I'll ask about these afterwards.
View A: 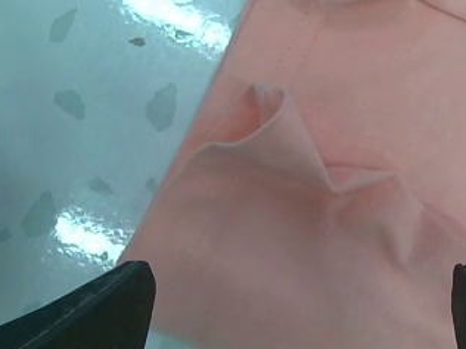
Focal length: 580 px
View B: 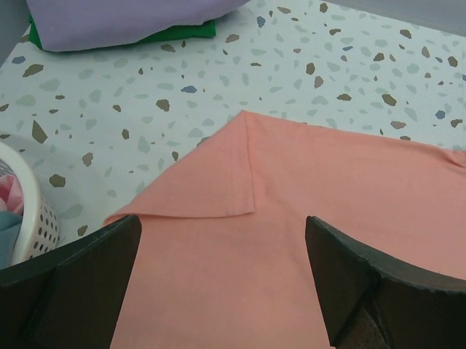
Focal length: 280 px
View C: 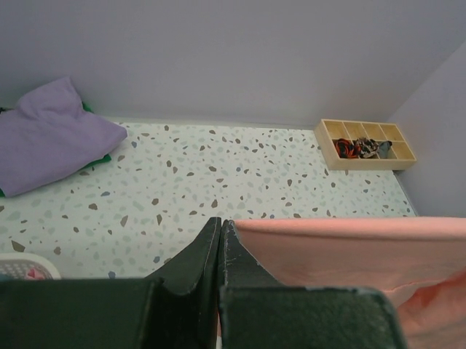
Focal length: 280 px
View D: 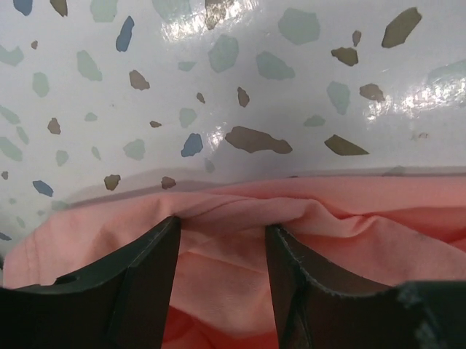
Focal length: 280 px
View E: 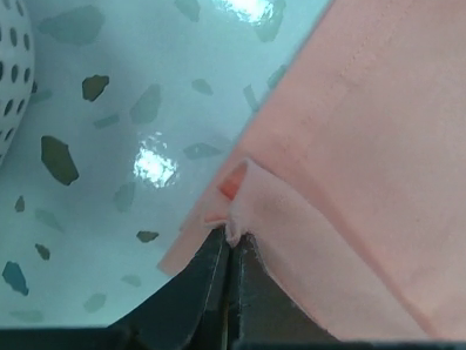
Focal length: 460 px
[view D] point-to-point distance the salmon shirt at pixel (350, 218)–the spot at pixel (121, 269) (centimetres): 9.6
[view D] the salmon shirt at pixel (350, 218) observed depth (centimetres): 12.7
